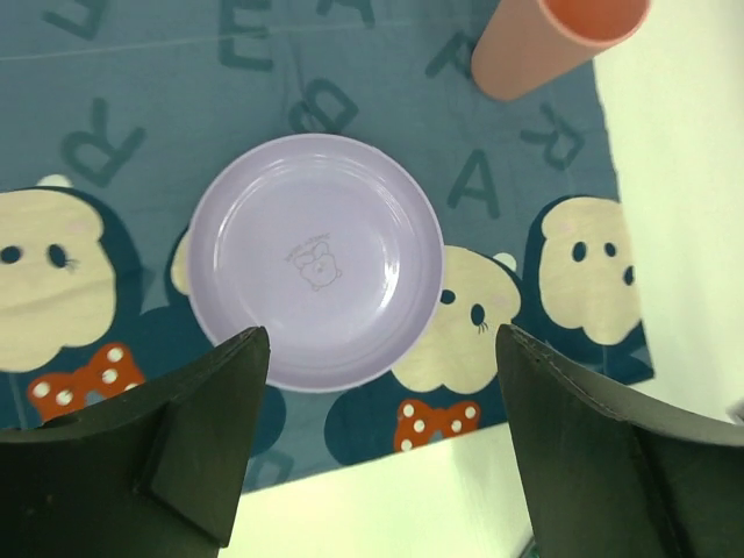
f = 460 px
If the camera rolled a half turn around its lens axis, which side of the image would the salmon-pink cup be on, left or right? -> Left
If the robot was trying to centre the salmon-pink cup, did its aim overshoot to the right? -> No
